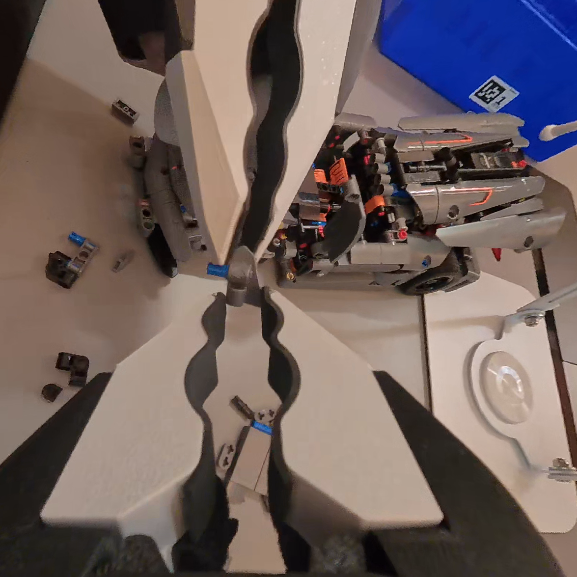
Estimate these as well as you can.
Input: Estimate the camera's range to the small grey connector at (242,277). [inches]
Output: The small grey connector at (242,277) appears at a camera distance of 5.8 in.
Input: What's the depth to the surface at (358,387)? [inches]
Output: In this image, the depth of the surface at (358,387) is roughly 3.5 in.
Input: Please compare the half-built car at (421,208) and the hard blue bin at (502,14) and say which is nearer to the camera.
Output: Between the half-built car at (421,208) and the hard blue bin at (502,14), the lens is nearest to the half-built car.
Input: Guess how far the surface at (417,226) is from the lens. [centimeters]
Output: The depth of the surface at (417,226) is 30.7 cm.
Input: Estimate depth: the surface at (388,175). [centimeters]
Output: From the lens, the surface at (388,175) is about 28.4 cm away.
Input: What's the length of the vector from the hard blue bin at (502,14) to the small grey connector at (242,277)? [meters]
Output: The Euclidean distance from the hard blue bin at (502,14) to the small grey connector at (242,277) measures 0.413 m.
